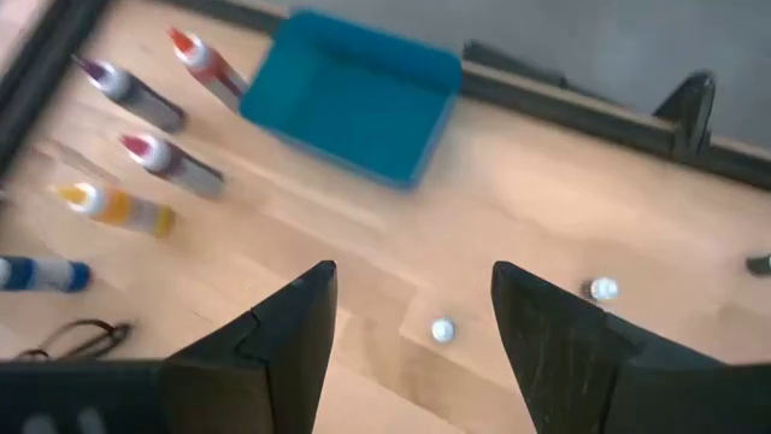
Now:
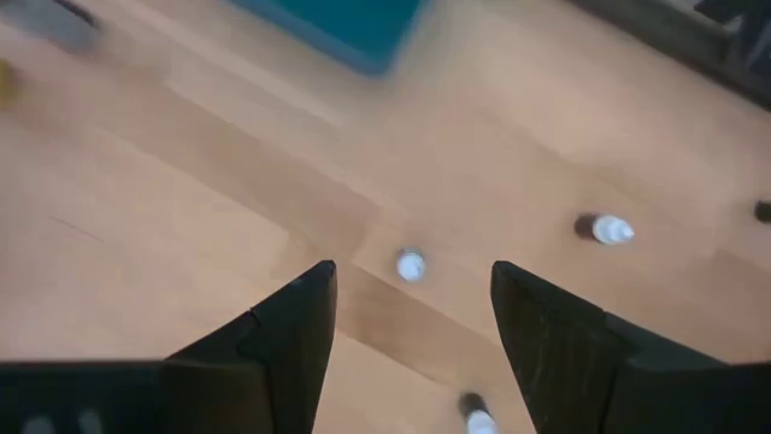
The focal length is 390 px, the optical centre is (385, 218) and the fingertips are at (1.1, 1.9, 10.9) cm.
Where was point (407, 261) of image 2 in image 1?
[438, 325]
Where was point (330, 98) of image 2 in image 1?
[378, 210]
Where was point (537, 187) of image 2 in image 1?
[542, 260]
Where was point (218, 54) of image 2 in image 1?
[302, 190]
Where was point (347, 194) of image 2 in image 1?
[392, 279]
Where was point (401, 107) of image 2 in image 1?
[429, 211]
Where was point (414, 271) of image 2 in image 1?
[445, 332]
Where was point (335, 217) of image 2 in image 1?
[384, 297]
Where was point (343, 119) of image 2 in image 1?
[389, 225]
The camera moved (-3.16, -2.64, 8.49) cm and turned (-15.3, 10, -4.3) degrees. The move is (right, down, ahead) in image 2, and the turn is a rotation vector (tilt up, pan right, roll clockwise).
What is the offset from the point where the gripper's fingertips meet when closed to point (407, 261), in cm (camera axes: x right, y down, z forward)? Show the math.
Match in image 1: (438, 325)
Lens distortion: small
Without the rotation = (438, 325) rotated by (15.3, -10, 4.3) degrees = (365, 219)
Shift in x = 365 - 407 = -42 px
Pixels from centre = 365 - 385 = -20 px
Depth = (focal length * move right - pixels from centre * move ahead) / shift = (390 * (-3.16) - (-20) * 8.49) / (-42) = (-1232.4 - (-169.8)) / (-42) = -1062.6 / (-42) = 25.3 cm
Right of the camera = (x - centre x) * depth / focal length = (407 - 385) * 25.3 / 390 = 1.4 cm
Down from the camera = (y - centre y) * depth / focal length = (261 - 218) * 25.3 / 390 = 2.8 cm
Offset = (right, down, depth) - fingertips = (1.4, 2.8, 25.3) - (1.1, 1.9, 10.9) = (0.3, 0.9, 14.4) cm
Between the fingers? no
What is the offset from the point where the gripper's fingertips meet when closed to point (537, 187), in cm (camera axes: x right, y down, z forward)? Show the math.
Match in image 1: (542, 260)
Lens distortion: small
Without the rotation = (542, 260) rotated by (15.3, -10, 4.3) degrees = (468, 164)
Shift in x = 468 - 537 = -69 px
Pixels from centre = 468 - 385 = 83 px
Depth = (focal length * move right - pixels from centre * move ahead) / shift = (390 * (-3.16) - 83 * 8.49) / (-69) = (-1232.4 - 704.67) / (-69) = -1937.07 / (-69) = 28.1 cm
Right of the camera = (x - centre x) * depth / focal length = (537 - 385) * 28.1 / 390 = 11.0 cm
Down from the camera = (y - centre y) * depth / focal length = (187 - 218) * 28.1 / 390 = -2.2 cm
Offset = (right, down, depth) - fingertips = (11.0, -2.2, 28.1) - (1.1, 1.9, 10.9) = (9.9, -4.1, 17.2) cm
Between the fingers? no
